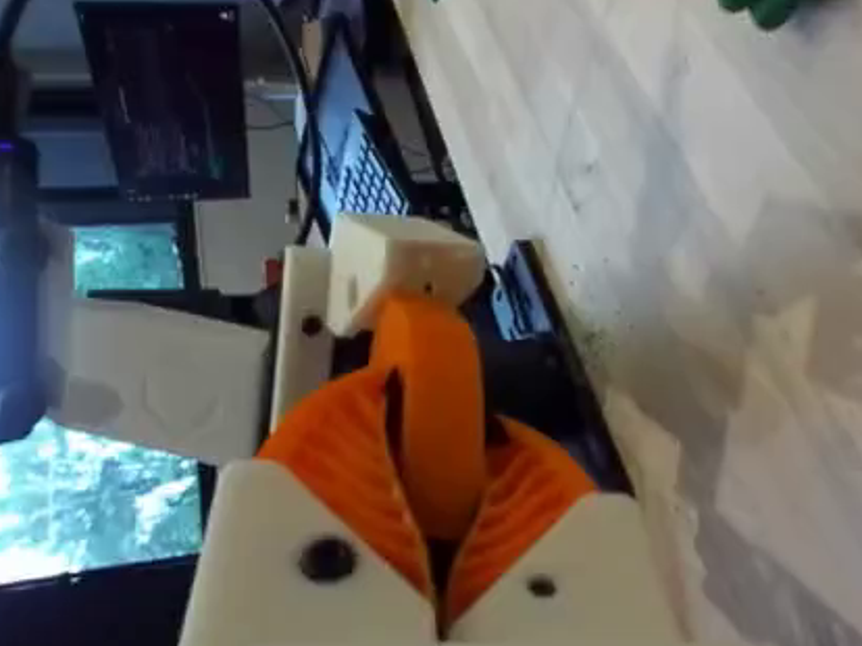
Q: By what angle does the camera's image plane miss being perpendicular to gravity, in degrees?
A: 74
